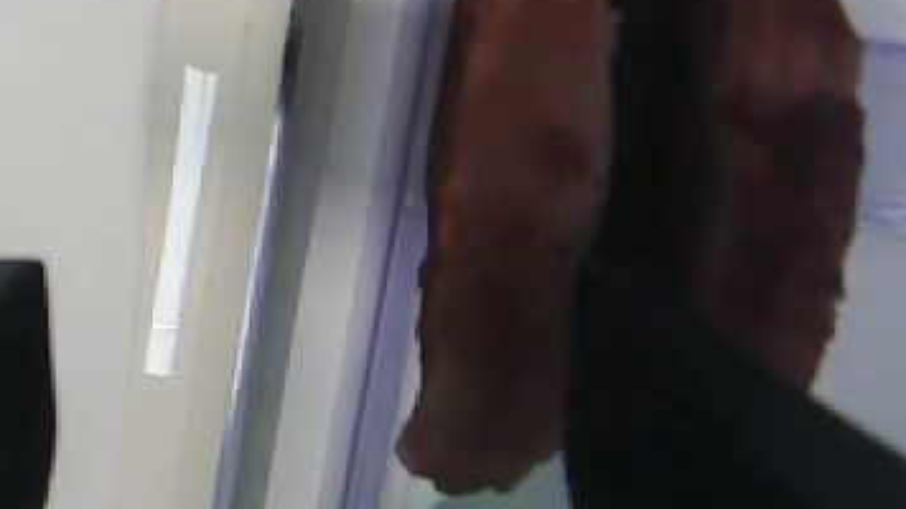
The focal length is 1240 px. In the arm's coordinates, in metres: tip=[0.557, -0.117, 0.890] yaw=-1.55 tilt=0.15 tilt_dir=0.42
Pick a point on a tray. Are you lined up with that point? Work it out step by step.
Tray: at (232, 26)
Spot straight below the gripper: (338, 87)
Error right in the picture ~ -0.019 m
Error up in the picture ~ 0.011 m
Picture right, in the arm's axes = (cos(yaw), sin(yaw)) = (cos(-1.55), sin(-1.55)) = (0.021, -1.000)
Picture up, in the arm's axes = (-sin(yaw), cos(yaw)) = (1.000, 0.021)
Move = error right * picture right + error up * picture up = -0.019 * (0.021, -1.000) + 0.011 * (1.000, 0.021) = (0.011, 0.019) m
Goal = tip + move = (0.557, -0.117) + (0.011, 0.019) = (0.568, -0.098) m
Distance to move = sqrt(0.011**2 + 0.019**2) = 0.022 m
Lined up (within 0.02 m)? 0.022 >= 0.02, so no
